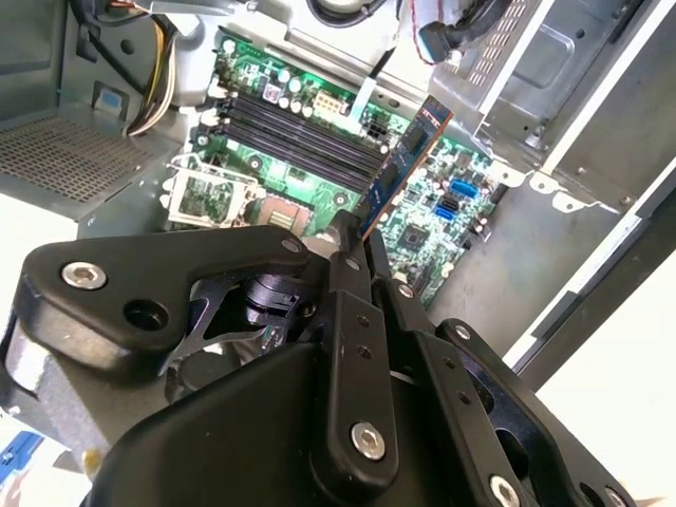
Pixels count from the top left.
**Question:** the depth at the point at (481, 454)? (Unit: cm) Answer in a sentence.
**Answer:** Looking through the camera, the point at (481, 454) is about 6.8 centimetres away.

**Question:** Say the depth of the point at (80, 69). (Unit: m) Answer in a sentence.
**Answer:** The z-distance from the camera to the point at (80, 69) is 0.314 metres.

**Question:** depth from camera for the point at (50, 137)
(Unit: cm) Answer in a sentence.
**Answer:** The estimated depth of the point at (50, 137) from the camera is 26.3 centimetres.

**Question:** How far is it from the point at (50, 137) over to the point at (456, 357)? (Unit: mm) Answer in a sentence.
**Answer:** As the crow flies, the point at (50, 137) to the point at (456, 357) is 286 millimetres.

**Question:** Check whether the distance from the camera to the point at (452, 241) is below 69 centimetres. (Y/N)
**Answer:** Y

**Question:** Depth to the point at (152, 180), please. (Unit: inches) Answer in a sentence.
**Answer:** In this image, the depth of the point at (152, 180) is roughly 11.6 inches.

